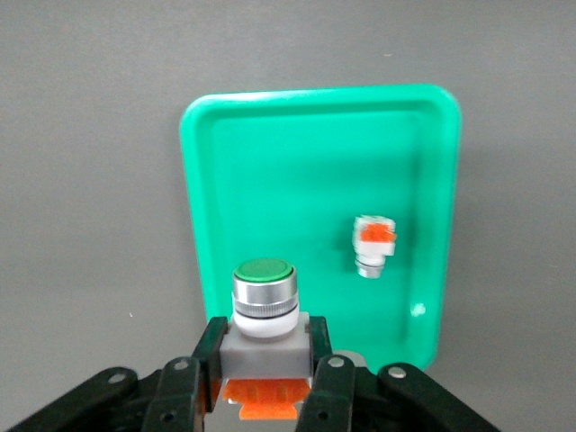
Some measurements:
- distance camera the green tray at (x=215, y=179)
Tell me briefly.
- The range from the camera to the green tray at (x=215, y=179) is 14.6 inches.
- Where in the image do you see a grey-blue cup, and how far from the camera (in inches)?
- I'd need a view that shows the grey-blue cup, and this one doesn't.
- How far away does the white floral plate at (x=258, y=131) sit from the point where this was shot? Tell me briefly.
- I can't find the white floral plate in this picture.
